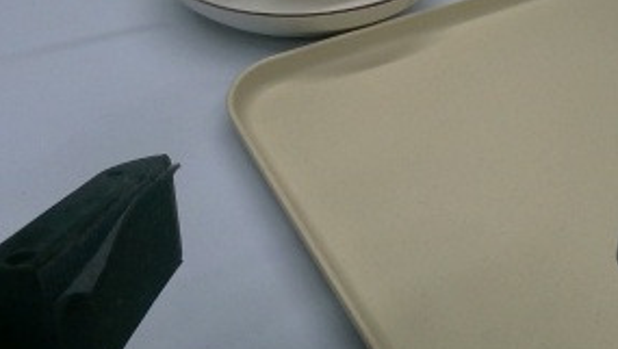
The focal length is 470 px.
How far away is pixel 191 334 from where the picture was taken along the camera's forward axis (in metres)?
0.162

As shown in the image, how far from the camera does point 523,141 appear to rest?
8.27 inches

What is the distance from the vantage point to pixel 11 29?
0.289 metres

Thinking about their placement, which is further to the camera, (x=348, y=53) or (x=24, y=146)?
(x=348, y=53)

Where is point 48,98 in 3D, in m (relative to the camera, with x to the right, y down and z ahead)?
(-0.129, -0.038, 0.245)

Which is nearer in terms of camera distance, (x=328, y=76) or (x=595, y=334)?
(x=595, y=334)

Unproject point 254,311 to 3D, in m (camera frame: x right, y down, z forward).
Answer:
(-0.018, 0.047, 0.166)

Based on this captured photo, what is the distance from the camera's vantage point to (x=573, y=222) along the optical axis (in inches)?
7.12

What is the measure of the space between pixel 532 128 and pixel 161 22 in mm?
220

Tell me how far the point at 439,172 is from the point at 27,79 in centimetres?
21.6

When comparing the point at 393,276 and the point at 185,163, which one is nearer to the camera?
the point at 393,276

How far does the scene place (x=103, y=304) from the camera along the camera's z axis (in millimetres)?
71

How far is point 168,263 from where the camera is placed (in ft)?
0.296

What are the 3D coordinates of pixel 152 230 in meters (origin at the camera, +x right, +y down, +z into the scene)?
(-0.026, 0.010, 0.084)

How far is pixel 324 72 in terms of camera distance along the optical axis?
0.809ft

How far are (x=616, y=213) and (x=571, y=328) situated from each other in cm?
5.9

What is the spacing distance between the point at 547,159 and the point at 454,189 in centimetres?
4.8

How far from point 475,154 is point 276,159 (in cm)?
8.9

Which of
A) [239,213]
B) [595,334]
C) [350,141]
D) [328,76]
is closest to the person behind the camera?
[595,334]

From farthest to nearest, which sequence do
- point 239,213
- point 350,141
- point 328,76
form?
point 328,76 → point 350,141 → point 239,213

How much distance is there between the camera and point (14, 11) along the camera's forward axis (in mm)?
301

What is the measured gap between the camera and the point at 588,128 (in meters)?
0.214

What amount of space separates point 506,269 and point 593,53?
161mm
